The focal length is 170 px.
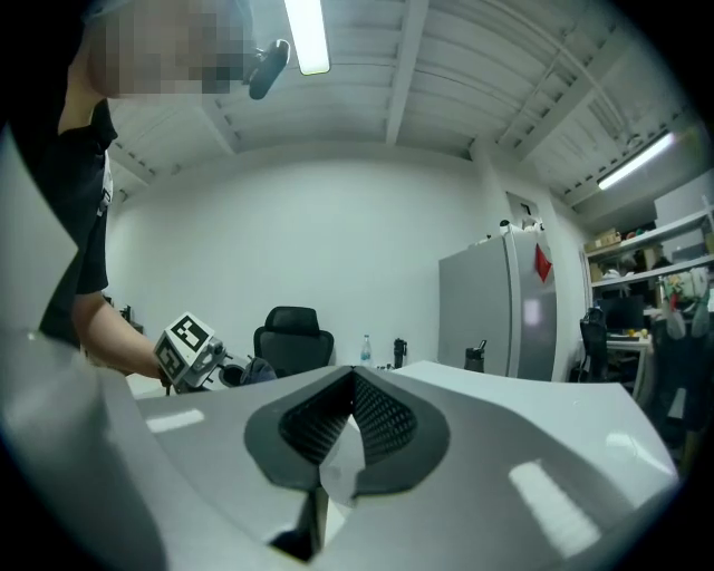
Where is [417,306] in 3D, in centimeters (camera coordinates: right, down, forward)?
(43.8, 16.5, 114.8)

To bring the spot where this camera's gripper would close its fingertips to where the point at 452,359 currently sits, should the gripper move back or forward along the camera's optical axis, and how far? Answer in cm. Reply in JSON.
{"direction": "forward", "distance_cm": 75.4}

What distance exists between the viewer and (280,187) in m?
1.288

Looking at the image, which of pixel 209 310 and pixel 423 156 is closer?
pixel 209 310

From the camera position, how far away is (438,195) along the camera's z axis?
50.80 inches

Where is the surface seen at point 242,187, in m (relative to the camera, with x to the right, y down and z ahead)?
(-1.082, -0.907, 1.294)

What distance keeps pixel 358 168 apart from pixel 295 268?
102.6 centimetres

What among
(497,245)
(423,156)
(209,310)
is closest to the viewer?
(497,245)

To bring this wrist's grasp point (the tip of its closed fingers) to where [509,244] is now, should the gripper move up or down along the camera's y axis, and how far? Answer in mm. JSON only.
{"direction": "up", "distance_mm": 220}

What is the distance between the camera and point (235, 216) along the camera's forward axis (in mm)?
1246

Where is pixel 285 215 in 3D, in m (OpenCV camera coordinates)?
(-0.575, -0.543, 1.245)

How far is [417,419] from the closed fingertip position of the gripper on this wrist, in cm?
6.0

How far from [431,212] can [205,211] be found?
211.7cm

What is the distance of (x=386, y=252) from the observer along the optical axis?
120.5 centimetres

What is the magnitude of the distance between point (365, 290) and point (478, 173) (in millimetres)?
1697

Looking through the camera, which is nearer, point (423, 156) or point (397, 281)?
point (397, 281)

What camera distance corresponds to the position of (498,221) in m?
1.162

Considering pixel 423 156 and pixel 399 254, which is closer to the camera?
pixel 399 254

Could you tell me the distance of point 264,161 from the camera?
4.408 feet

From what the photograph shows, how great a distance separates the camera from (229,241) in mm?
1210

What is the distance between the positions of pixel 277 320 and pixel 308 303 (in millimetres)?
239

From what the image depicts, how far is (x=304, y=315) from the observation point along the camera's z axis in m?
1.050

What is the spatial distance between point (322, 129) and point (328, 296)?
168.0 centimetres

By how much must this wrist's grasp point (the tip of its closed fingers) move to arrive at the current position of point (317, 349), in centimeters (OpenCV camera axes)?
(-24.0, 37.1, 90.3)

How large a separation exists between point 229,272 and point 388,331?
4.331 feet

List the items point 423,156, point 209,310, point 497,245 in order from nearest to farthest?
point 497,245
point 209,310
point 423,156

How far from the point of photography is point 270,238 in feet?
3.989
